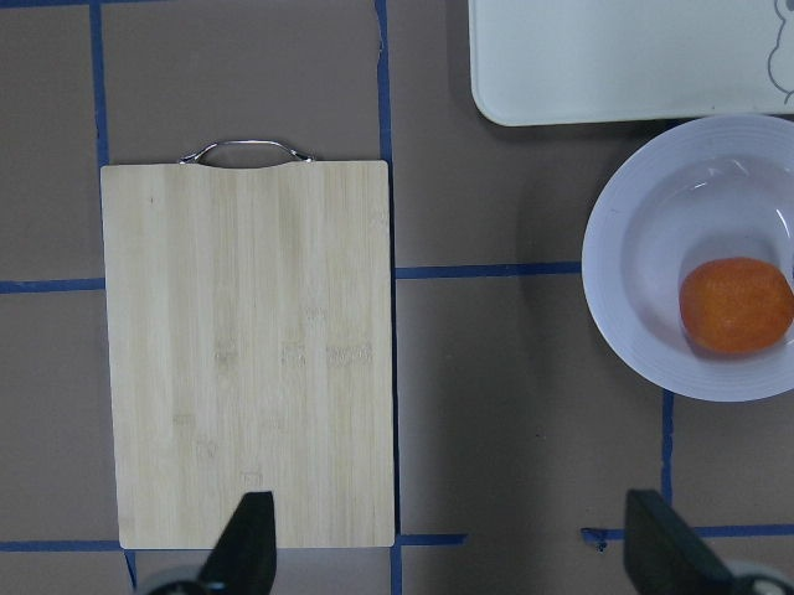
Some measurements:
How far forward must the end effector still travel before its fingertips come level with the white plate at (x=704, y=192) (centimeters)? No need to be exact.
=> The white plate at (x=704, y=192): 32 cm.
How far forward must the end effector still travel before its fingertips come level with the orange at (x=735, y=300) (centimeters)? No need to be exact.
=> The orange at (x=735, y=300): 28 cm.
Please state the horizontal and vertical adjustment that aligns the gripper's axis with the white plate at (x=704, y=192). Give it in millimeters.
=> Move 235 mm to the right and 112 mm up.
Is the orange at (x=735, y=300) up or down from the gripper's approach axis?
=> In the end effector's frame, the vertical direction toward the orange at (x=735, y=300) is up.
